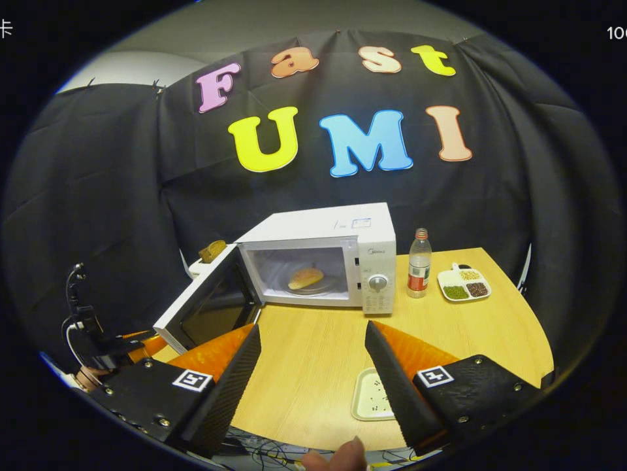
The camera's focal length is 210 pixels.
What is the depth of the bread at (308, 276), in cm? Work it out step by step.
Physical size ~ 11.7 cm
Endpoints: (288, 285), (321, 271)
Size in pixels = sqrt((321 - 288)**2 + (285 - 271)**2) = 36 px
Depth = focal length * physical size / size in pixels = 210 * 11.7 / 36 = 68.2 cm
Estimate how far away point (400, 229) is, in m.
0.800
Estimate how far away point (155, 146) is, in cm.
76.9
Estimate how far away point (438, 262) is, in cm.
64.5
